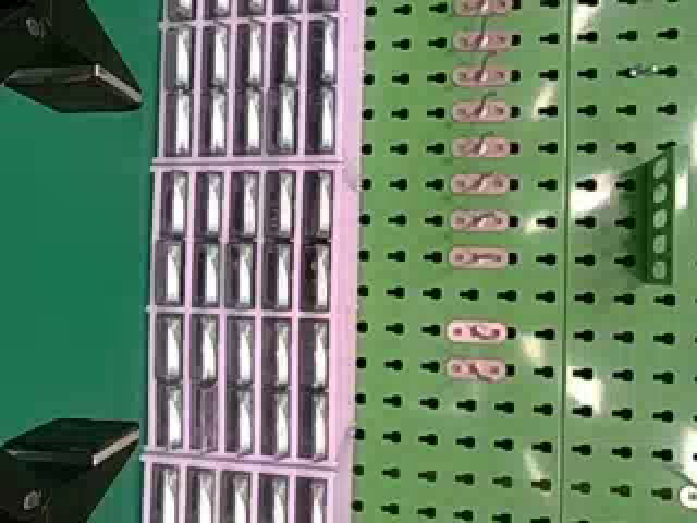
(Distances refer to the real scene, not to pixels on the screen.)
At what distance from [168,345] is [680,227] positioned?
602mm

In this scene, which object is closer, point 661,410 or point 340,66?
point 340,66

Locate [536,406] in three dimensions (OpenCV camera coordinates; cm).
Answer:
(25.3, 19.5, 62.2)

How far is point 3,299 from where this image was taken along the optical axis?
0.362 metres

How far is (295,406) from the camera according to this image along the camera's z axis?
50.8cm

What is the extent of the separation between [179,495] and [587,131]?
672 mm

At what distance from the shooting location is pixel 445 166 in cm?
64.4

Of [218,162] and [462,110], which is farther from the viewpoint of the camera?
[462,110]

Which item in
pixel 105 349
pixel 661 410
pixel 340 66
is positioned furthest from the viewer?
pixel 661 410

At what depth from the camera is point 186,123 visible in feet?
1.779

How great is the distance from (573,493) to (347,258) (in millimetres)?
427

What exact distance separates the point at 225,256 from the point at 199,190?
0.082 metres

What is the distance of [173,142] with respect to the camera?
546 millimetres

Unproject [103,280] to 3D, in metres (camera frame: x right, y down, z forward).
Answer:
(-0.244, 0.019, 0.473)

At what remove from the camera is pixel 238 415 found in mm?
526

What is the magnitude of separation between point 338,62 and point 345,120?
63mm

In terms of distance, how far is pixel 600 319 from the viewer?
0.604 meters

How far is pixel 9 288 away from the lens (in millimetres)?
367

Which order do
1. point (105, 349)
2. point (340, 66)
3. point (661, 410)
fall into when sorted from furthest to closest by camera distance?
point (661, 410)
point (340, 66)
point (105, 349)

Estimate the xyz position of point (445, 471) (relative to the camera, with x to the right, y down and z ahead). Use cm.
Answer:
(13.1, 28.5, 63.0)

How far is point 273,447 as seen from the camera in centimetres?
51.7

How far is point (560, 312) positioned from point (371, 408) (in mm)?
286

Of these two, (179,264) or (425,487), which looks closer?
(179,264)
